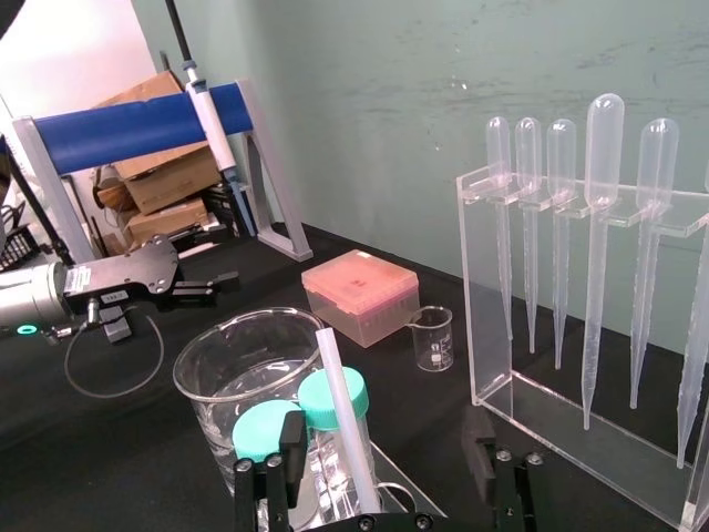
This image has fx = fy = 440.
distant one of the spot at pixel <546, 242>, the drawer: no drawer in view
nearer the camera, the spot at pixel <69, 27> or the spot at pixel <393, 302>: the spot at pixel <393, 302>
